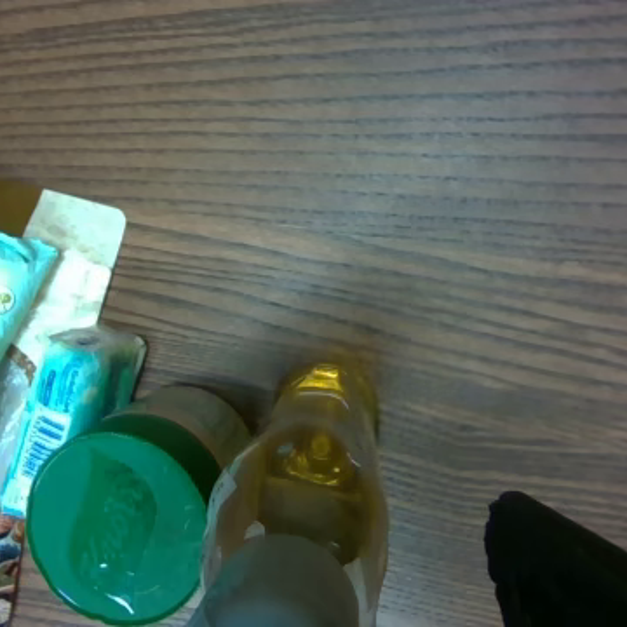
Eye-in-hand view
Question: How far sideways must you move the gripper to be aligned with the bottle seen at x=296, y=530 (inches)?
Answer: right: 0.5 in

